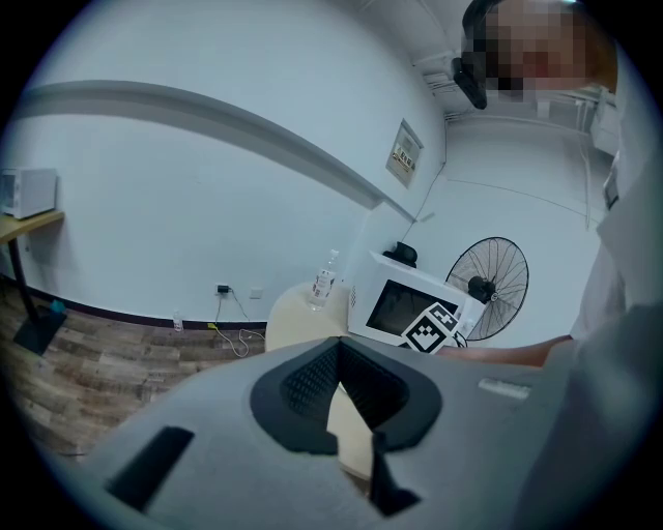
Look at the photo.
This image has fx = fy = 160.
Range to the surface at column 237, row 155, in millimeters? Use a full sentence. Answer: From the lens, the surface at column 237, row 155 is about 724 mm away.
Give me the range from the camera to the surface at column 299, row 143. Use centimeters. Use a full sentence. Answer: The surface at column 299, row 143 is at a depth of 82.5 cm.
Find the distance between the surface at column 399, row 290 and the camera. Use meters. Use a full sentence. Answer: Measured from the camera, the surface at column 399, row 290 is 0.427 m away.
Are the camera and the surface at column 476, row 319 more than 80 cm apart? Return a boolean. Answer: False
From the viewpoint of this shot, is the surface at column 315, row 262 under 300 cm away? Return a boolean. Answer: True
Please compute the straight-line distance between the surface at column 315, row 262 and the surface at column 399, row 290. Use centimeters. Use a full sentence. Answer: A string stretched from the surface at column 315, row 262 to the surface at column 399, row 290 would measure 96.2 cm.
